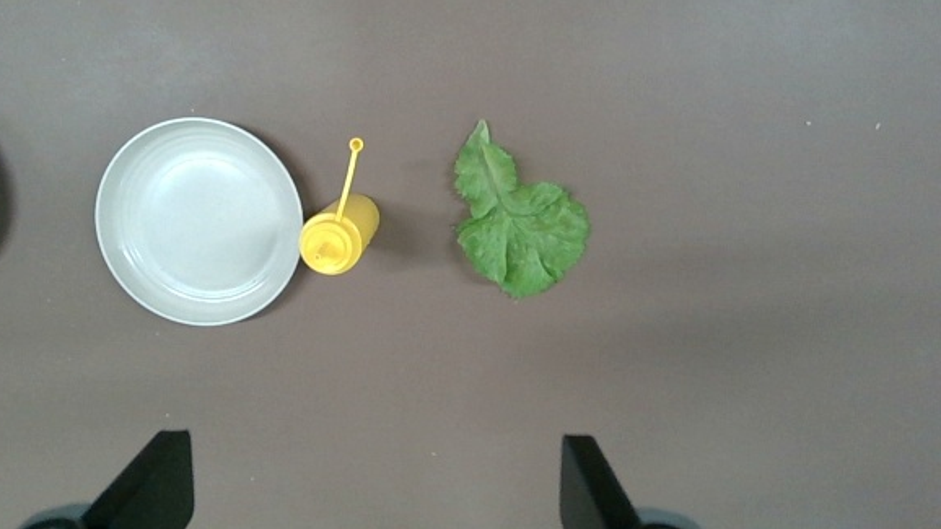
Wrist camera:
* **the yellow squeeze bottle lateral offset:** Left by 2.0 inches.
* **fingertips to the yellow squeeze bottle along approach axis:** 11.8 inches.
